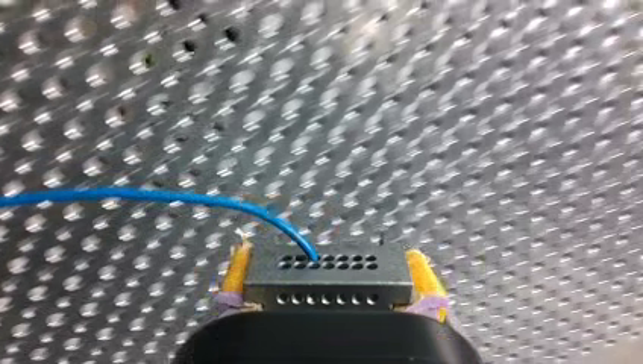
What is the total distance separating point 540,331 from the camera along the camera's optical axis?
0.334 m

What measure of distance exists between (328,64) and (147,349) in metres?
0.203

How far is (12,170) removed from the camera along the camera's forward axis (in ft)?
0.724

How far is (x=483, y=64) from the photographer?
23.4cm

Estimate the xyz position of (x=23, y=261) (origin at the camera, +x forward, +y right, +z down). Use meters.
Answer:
(0.243, -0.159, 0.035)

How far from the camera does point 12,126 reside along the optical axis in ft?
0.694

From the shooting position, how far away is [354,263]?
118 mm

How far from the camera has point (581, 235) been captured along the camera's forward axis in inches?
11.73

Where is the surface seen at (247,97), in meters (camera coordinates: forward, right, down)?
(0.223, -0.037, -0.047)

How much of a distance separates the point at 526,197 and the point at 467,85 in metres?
0.085

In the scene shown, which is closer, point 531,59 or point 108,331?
point 531,59

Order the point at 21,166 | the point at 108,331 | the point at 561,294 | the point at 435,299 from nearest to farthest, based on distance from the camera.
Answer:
1. the point at 435,299
2. the point at 21,166
3. the point at 108,331
4. the point at 561,294

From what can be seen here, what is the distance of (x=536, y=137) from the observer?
0.259m

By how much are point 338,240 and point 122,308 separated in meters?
0.132

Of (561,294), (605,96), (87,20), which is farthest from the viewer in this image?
(561,294)

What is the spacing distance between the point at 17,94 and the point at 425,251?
230 mm

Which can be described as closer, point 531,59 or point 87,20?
point 87,20

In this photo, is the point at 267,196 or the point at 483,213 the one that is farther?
the point at 483,213

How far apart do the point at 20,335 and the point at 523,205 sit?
30.7cm

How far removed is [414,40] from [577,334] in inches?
10.18

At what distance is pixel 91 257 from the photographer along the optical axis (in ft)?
0.814

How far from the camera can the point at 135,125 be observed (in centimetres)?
22.0

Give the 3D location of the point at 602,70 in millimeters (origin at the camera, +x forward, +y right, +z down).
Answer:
(246, 150, -67)
